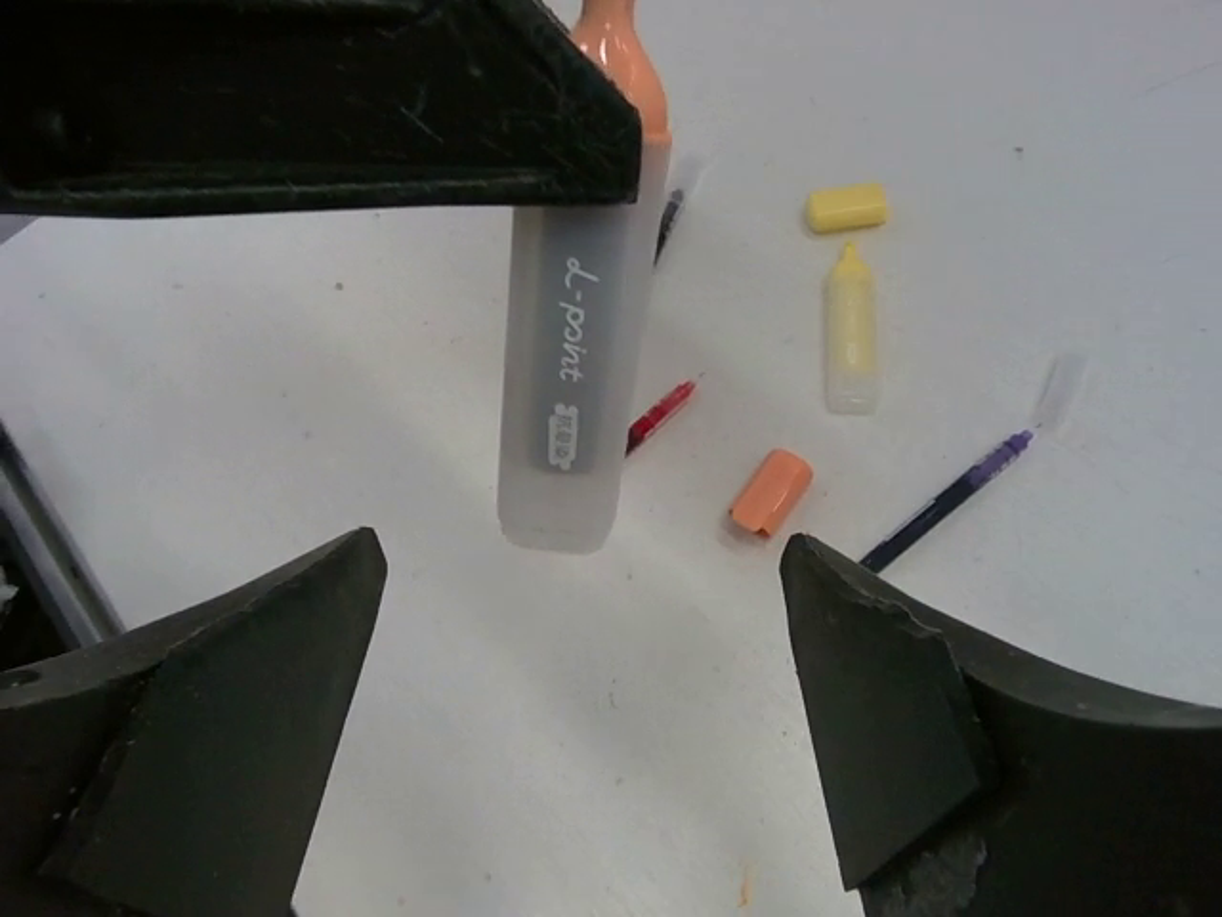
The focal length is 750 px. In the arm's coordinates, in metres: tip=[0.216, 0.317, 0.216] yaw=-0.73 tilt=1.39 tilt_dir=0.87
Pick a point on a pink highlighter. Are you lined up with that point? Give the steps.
Pink highlighter: at (583, 258)
Where the gripper would land if lowered straight down: (580, 552)
Error right in the image: about 0.012 m
Error up in the image: about 0.026 m
Image right, in the arm's axes = (cos(yaw), sin(yaw)) = (cos(-0.73), sin(-0.73)) = (0.745, -0.667)
Image up, in the arm's axes = (-sin(yaw), cos(yaw)) = (0.667, 0.745)
Move = error right * image right + error up * image up = 0.012 * (0.745, -0.667) + 0.026 * (0.667, 0.745) = (0.026, 0.011) m
New position = tip + move = (0.216, 0.317) + (0.026, 0.011) = (0.242, 0.328) m
Length of the move = sqrt(0.026^2 + 0.011^2) = 0.028 m
Lined up (within 0.02 m)? 0.028 >= 0.02, so no
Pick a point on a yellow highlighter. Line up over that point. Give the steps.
Yellow highlighter: at (850, 333)
Where the gripper would land if lowered straight down: (580, 552)
Error right in the image: about 0.095 m
Error up in the image: about 0.182 m
Image right, in the arm's axes = (cos(yaw), sin(yaw)) = (cos(-0.73), sin(-0.73)) = (0.745, -0.667)
Image up, in the arm's axes = (-sin(yaw), cos(yaw)) = (0.667, 0.745)
Move = error right * image right + error up * image up = 0.095 * (0.745, -0.667) + 0.182 * (0.667, 0.745) = (0.192, 0.072) m
New position = tip + move = (0.216, 0.317) + (0.192, 0.072) = (0.408, 0.389) m
Length of the move = sqrt(0.192^2 + 0.072^2) = 0.205 m
Already lined up (within 0.02 m)? 0.205 >= 0.02, so no
